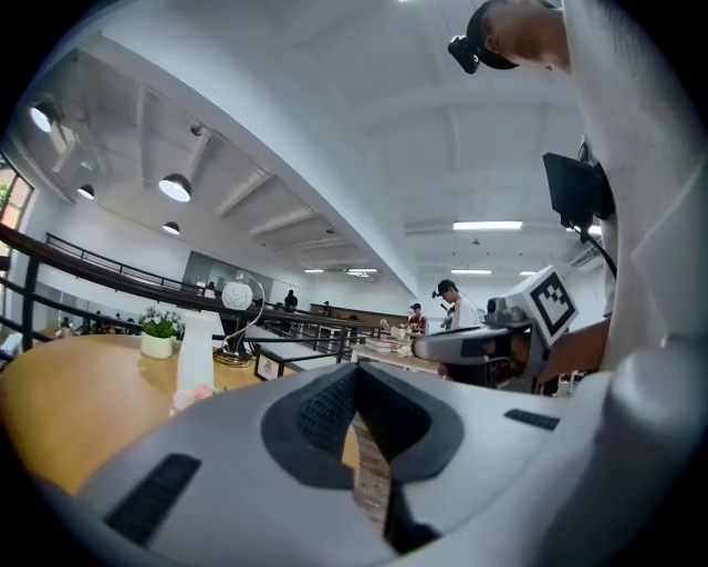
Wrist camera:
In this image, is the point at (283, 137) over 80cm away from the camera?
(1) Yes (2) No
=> (1) Yes
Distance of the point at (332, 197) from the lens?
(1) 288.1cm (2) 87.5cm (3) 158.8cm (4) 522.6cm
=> (3) 158.8cm
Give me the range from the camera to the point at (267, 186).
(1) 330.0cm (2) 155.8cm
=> (1) 330.0cm
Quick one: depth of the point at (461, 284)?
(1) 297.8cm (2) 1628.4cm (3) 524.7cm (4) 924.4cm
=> (3) 524.7cm
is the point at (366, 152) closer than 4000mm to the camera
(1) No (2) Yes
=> (2) Yes
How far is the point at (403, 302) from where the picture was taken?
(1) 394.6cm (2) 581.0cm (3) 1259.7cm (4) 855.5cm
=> (2) 581.0cm
